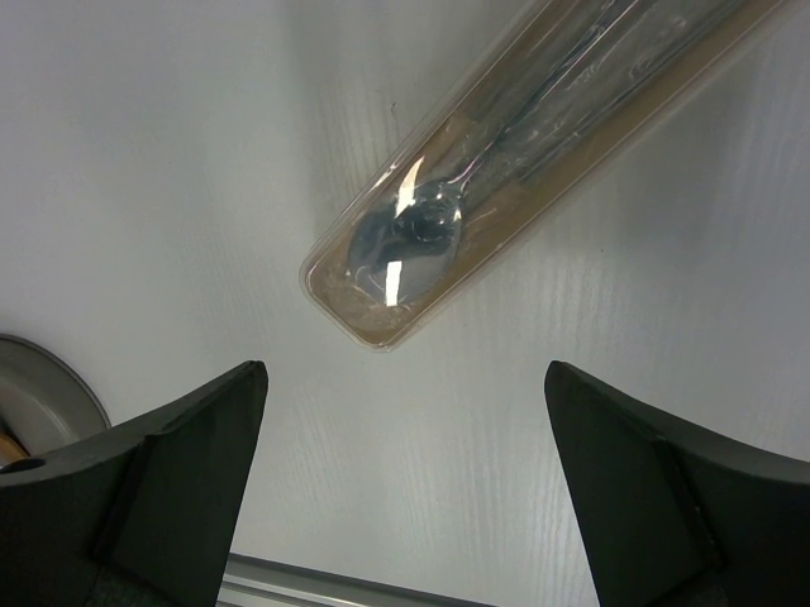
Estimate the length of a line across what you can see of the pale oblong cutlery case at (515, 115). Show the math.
Actual span ≈ 4.9 cm
Edge pixels: (475, 69), (576, 183)
Apparent span = √((576 − 475)² + (183 − 69)²) = 152 px
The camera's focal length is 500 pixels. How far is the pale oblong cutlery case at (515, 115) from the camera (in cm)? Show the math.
Depth = focal length × actual span / apparent span = 500 × 4.9 / 152 = 16.1 cm
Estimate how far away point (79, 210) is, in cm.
24.0
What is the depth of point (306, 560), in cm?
32.8
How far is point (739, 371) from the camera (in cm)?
18.8
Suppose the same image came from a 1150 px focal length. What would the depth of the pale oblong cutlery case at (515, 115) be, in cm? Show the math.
Depth = focal length × actual span / apparent span = 1150 × 4.9 / 152 = 37.1 cm
